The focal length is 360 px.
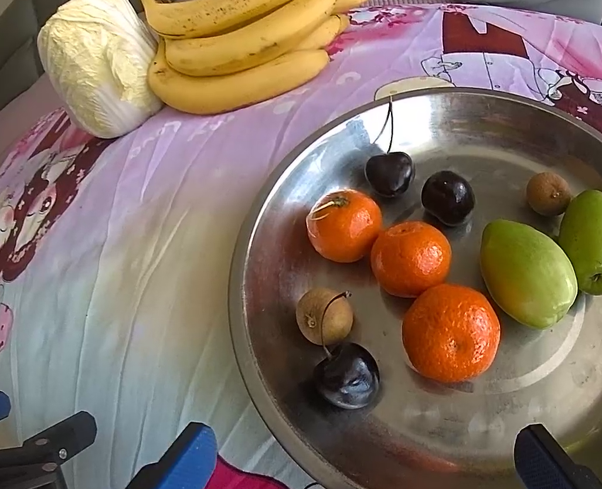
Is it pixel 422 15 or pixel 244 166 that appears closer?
pixel 244 166

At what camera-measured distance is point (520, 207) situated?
17.8 cm

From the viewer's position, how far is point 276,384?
0.461 ft

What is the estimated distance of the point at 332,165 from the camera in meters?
0.207

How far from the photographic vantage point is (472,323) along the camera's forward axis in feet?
0.397

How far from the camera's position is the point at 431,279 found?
0.146 m

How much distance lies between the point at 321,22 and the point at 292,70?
0.056 meters

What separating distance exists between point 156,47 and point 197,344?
30.1cm

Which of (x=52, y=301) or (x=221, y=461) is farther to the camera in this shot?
(x=52, y=301)

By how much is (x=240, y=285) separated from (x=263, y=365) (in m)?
0.039

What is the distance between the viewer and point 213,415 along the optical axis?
0.536ft

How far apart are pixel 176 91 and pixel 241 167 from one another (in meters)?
0.129

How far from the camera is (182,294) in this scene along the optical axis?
21.1cm

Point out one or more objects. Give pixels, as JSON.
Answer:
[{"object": "napa cabbage", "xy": [98, 62]}]

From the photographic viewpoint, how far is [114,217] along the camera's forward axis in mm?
280

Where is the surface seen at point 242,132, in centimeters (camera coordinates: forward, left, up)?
(27.8, 4.8, 9.0)

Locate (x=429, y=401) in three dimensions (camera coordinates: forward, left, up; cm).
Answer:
(14.1, -5.6, -6.9)

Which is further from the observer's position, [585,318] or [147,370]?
[147,370]
